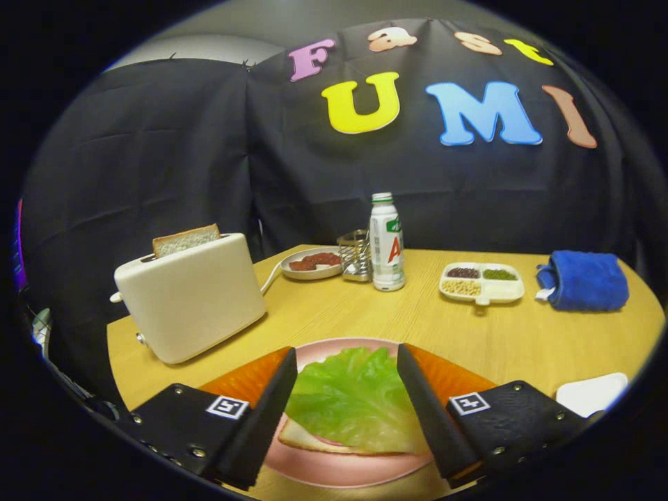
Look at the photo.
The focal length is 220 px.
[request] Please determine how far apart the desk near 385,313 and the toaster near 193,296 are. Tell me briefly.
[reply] It comes to 285 mm.
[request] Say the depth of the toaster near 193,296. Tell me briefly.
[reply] The camera is 247 mm from the toaster near 193,296.
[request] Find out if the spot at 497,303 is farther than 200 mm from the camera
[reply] Yes.
